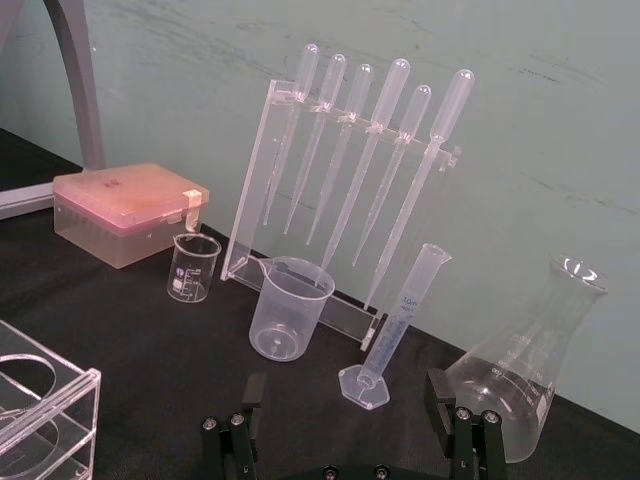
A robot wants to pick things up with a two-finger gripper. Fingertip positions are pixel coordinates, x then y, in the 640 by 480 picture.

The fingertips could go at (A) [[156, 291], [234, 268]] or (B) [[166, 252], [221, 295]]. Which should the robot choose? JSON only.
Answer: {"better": "B", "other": "blocked"}

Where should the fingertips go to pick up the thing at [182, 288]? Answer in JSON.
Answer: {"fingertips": [[166, 254], [220, 292]]}

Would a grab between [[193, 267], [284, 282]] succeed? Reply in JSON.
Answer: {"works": false, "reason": "finger_hits_object"}

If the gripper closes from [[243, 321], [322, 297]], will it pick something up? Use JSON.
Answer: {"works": false, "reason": "blocked"}

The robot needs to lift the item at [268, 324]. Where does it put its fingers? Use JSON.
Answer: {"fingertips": [[238, 290], [335, 323]]}

